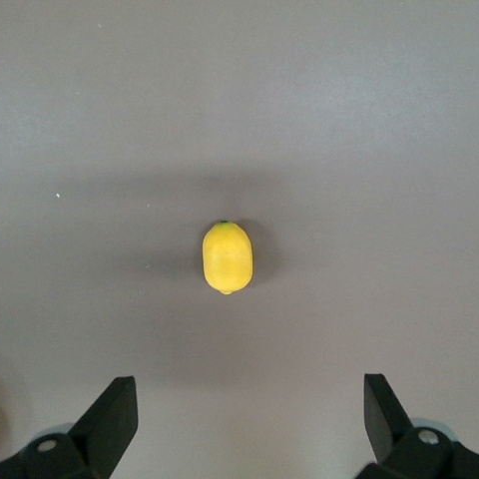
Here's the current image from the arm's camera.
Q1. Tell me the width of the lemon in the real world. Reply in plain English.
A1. Measured across, the lemon comes to 6cm.

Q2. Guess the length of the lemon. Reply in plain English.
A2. The maximum extent of the lemon is roughly 9cm.

